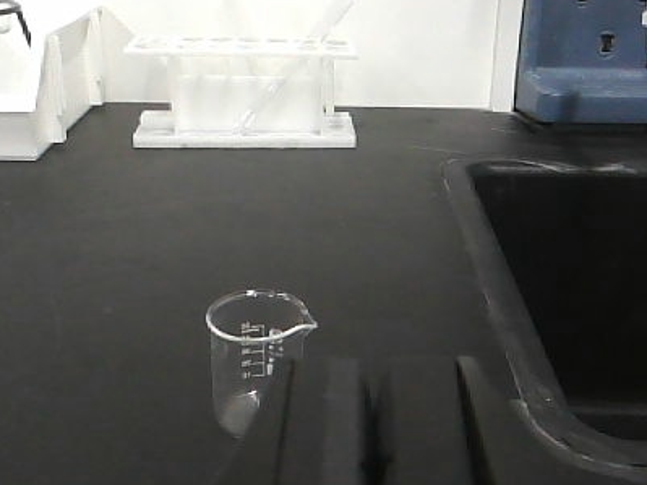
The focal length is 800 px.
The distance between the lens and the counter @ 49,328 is 0.48m.
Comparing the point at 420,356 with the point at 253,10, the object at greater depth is the point at 253,10.
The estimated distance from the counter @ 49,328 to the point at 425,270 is 0.24m.
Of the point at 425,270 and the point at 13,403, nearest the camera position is the point at 13,403.
